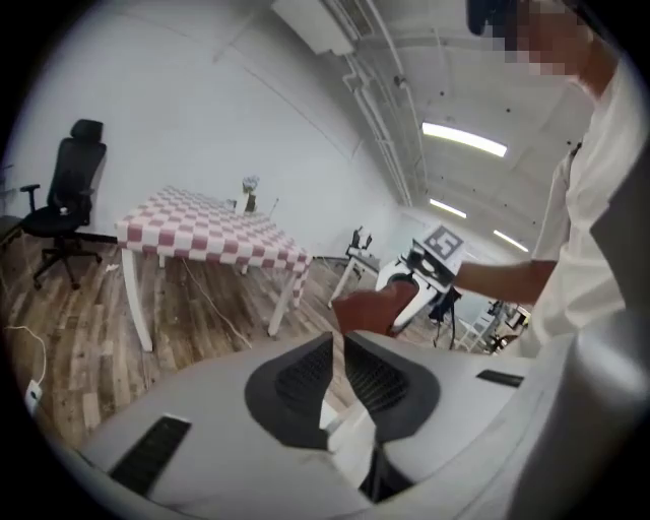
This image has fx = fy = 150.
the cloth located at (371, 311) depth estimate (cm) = 20
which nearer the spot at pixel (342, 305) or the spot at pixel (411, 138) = spot at pixel (342, 305)
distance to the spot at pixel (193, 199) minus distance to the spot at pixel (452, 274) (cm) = 60
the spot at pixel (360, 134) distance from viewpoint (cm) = 219
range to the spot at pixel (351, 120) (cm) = 193
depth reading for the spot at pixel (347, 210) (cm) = 294
